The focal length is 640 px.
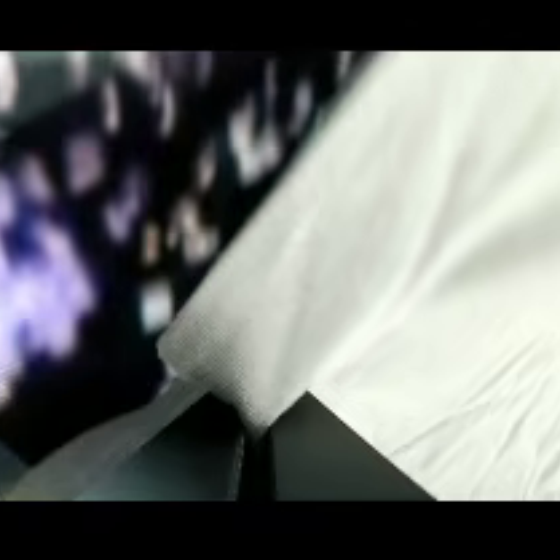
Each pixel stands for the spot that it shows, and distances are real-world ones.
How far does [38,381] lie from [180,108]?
0.310 ft

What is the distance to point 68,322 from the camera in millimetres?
195

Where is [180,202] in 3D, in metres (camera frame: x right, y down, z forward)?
(-0.031, -0.024, 0.200)

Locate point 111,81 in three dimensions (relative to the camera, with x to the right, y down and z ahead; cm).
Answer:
(-4.6, -5.4, 17.4)

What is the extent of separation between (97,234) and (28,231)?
0.020 meters

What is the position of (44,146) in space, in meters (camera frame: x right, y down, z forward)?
(-0.063, -0.036, 0.170)

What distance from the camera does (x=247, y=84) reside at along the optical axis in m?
0.196

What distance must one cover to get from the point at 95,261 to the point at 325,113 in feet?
0.296

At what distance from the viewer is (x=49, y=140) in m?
0.171

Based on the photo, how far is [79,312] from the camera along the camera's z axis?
7.70 inches

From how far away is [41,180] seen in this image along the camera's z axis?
17.4cm

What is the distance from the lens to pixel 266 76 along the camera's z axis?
0.199 meters

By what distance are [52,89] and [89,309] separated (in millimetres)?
67

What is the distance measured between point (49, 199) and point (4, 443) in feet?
0.265

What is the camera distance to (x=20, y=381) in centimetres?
19.4

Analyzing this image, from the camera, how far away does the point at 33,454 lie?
0.678 feet

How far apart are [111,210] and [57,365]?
5.3cm

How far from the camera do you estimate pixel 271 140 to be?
20.9 centimetres
